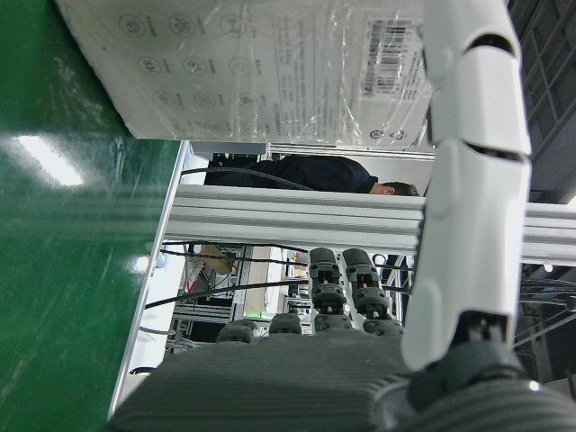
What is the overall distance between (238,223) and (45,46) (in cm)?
29.6

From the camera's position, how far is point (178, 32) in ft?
0.575

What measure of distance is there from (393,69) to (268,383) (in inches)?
6.14

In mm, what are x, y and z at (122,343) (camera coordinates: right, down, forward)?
(-102, 76, 255)

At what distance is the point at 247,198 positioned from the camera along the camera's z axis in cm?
46.3

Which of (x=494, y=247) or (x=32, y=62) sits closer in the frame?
(x=494, y=247)

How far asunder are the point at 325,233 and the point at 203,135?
237 mm

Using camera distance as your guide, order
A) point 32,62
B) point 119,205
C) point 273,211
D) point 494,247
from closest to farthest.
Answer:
point 494,247 < point 32,62 < point 119,205 < point 273,211

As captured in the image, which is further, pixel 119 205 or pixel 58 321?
pixel 119 205

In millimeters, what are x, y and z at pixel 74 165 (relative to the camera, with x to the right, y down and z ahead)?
(-101, -25, 197)

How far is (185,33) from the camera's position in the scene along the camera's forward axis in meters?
0.175

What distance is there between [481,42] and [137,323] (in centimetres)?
26.1

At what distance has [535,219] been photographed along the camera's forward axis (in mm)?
440

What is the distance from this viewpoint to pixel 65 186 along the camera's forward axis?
19.0 centimetres

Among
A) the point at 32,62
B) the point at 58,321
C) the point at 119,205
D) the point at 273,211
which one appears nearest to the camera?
the point at 32,62

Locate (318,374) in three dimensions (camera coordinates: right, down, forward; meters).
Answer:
(0.005, 0.029, 0.079)

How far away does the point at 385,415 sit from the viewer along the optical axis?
0.227 ft

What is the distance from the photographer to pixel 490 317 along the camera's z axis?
66 mm

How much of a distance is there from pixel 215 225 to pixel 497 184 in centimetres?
40.2

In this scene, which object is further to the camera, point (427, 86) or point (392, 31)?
point (427, 86)

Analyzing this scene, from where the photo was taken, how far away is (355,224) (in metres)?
0.444

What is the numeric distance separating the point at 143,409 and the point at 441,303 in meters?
0.054

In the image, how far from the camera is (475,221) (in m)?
0.069
